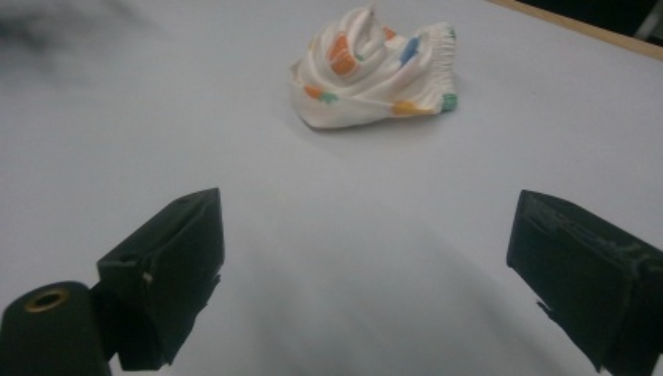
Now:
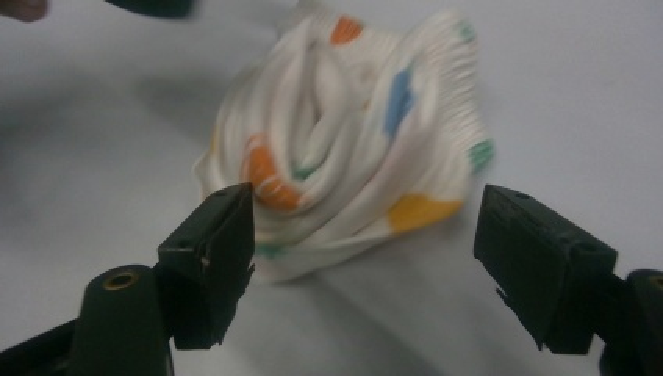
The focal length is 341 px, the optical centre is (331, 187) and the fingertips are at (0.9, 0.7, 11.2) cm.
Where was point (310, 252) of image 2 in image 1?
[349, 104]
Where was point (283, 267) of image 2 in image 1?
[332, 110]
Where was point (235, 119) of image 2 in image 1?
[330, 28]
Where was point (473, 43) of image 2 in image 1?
[455, 38]
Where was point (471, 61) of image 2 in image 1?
[453, 48]
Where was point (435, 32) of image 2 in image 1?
[435, 28]
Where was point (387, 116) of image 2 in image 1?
[402, 54]
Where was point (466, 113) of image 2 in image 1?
[445, 77]
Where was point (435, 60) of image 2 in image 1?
[433, 40]
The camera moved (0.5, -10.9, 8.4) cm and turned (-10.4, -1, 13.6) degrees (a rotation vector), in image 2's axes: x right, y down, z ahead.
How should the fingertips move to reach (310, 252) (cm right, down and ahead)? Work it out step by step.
Match in image 1: (349, 104)
Lens distortion: small
With the camera's turn undone = (349, 104) rotated by (10.4, 1, -13.6) degrees = (327, 32)
Parallax in y = 32 − 252 = -220 px
Pixels from centre = 32 − 187 = -155 px
Depth = (focal length × move down − pixels from centre × move ahead) ÷ parallax = (341 × (-10.9) − (-155) × 8.4) ÷ (-220) = (-3716.9 − (-1302)) ÷ (-220) = -2414.9 ÷ (-220) = 11.0 cm
Right of the camera = (x − centre x) × depth ÷ focal length = (310 − 331) × 11.0 ÷ 341 = -0.7 cm
Down from the camera = (y − centre y) × depth ÷ focal length = (252 − 187) × 11.0 ÷ 341 = 2.1 cm
Offset = (right, down, depth) − fingertips = (-0.7, 2.1, 11.0) − (0.9, 0.7, 11.2) = (-1.6, 1.4, -0.2) cm
Between the fingers? maybe
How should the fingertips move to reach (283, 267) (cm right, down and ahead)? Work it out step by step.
Match in image 1: (332, 110)
Lens distortion: small
With the camera's turn undone = (332, 110) rotated by (10.4, 1, -13.6) degrees = (311, 43)
Parallax in y = 43 − 267 = -224 px
Pixels from centre = 43 − 187 = -144 px
Depth = (focal length × move down − pixels from centre × move ahead) ÷ parallax = (341 × (-10.9) − (-144) × 8.4) ÷ (-224) = (-3716.9 − (-1209.6)) ÷ (-224) = -2507.3 ÷ (-224) = 11.2 cm
Right of the camera = (x − centre x) × depth ÷ focal length = (283 − 331) × 11.2 ÷ 341 = -1.6 cm
Down from the camera = (y − centre y) × depth ÷ focal length = (267 − 187) × 11.2 ÷ 341 = 2.6 cm
Offset = (right, down, depth) − fingertips = (-1.6, 2.6, 11.2) − (0.9, 0.7, 11.2) = (-2.5, 1.9, 0.0) cm
Between the fingers? no
